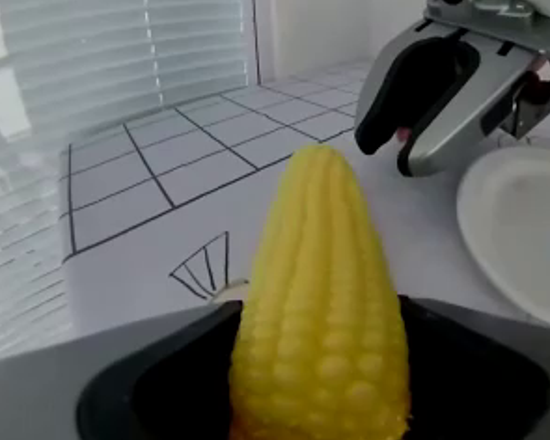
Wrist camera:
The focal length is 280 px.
1. The plate at (549,235): less than 7 centimetres from camera? Return a boolean.
False
2. Point (166,293): less than 20 centimetres from camera? Return a boolean.
True
3. Point (66,45): less than 10 centimetres from camera? Return a boolean.
False
